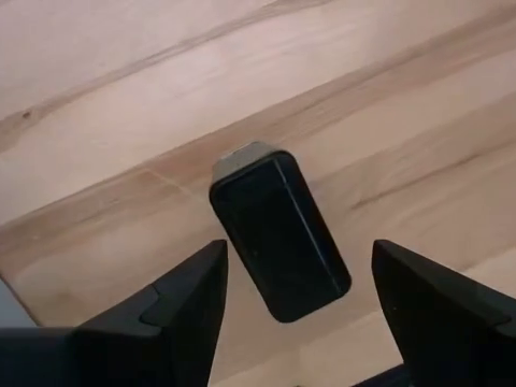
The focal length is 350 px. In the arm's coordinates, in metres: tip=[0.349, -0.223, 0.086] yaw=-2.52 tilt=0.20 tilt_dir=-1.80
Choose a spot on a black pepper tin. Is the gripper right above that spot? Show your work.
Black pepper tin: at (278, 237)
Spot straight below the gripper: (291, 247)
Error right in the picture ~ -0.004 m
Error up in the picture ~ 0.004 m
Picture right, in the arm's axes = (cos(yaw), sin(yaw)) = (cos(-2.52), sin(-2.52)) = (-0.813, -0.582)
Picture up, in the arm's axes = (-sin(yaw), cos(yaw)) = (0.582, -0.813)
Move = error right * picture right + error up * picture up = -0.004 * (-0.813, -0.582) + 0.004 * (0.582, -0.813) = (0.006, -0.001) m
New position = tip + move = (0.349, -0.223) + (0.006, -0.001) = (0.355, -0.224) m
Distance to move = sqrt(0.006**2 + (-0.001)**2) = 0.006 m
Lined up (within 0.02 m)? 0.006 < 0.02, so yes
